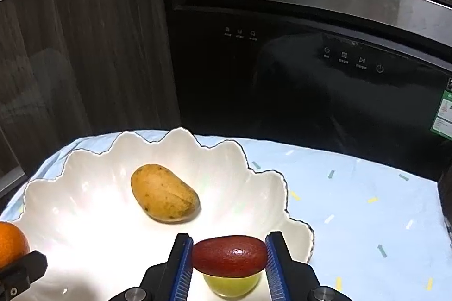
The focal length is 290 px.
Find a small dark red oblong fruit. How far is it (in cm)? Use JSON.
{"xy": [228, 255], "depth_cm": 10.6}
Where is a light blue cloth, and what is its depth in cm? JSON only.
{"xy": [359, 207], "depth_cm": 29.4}
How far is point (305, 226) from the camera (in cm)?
20.4
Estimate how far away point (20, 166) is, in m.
0.461
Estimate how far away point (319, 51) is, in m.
0.383
